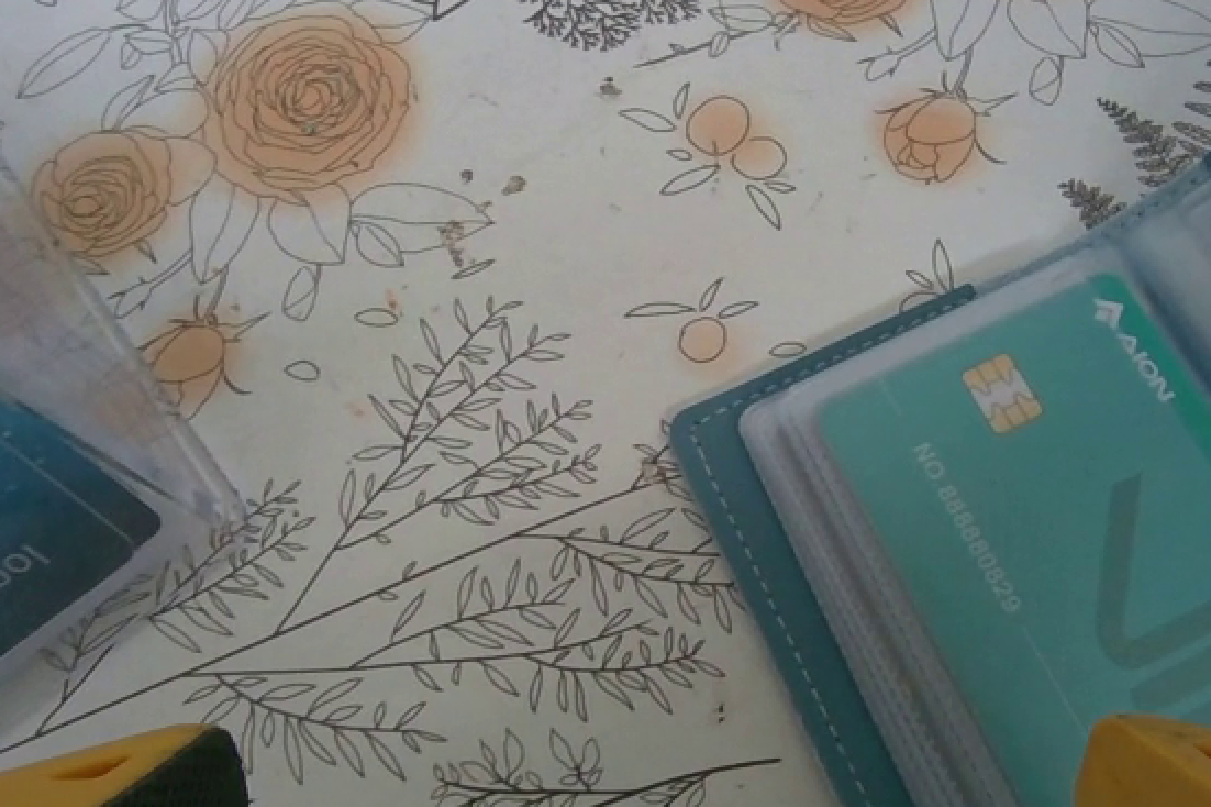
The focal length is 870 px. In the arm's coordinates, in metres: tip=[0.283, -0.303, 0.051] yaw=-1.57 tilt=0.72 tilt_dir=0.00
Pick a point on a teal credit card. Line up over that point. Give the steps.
Teal credit card: at (1095, 557)
Where the gripper would land: (659, 742)
Offset right in the picture ≈ 0.065 m
Offset up in the picture ≈ 0.026 m
Picture right, in the arm's axes = (cos(yaw), sin(yaw)) = (cos(-1.57), sin(-1.57)) = (0.001, -1.000)
Picture up, in the arm's axes = (-sin(yaw), cos(yaw)) = (1.000, 0.001)
Move = offset right * picture right + offset up * picture up = 0.065 * (0.001, -1.000) + 0.026 * (1.000, 0.001) = (0.026, -0.065) m
New position = tip + move = (0.283, -0.303) + (0.026, -0.065) = (0.309, -0.368) m
Length of the move = sqrt(0.026^2 + (-0.065)^2) = 0.070 m
Lined up to begin with (within 0.02 m)? 0.070 >= 0.02, so no
